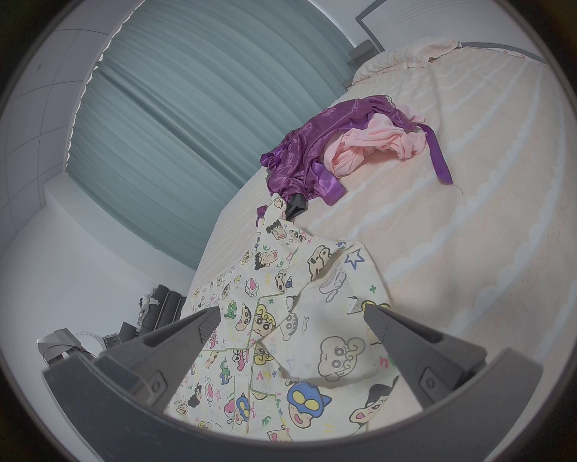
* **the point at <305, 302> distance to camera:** 18 cm
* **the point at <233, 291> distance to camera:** 35 cm
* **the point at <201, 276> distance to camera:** 67 cm
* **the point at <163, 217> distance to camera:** 162 cm
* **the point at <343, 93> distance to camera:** 110 cm
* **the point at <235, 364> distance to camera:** 20 cm
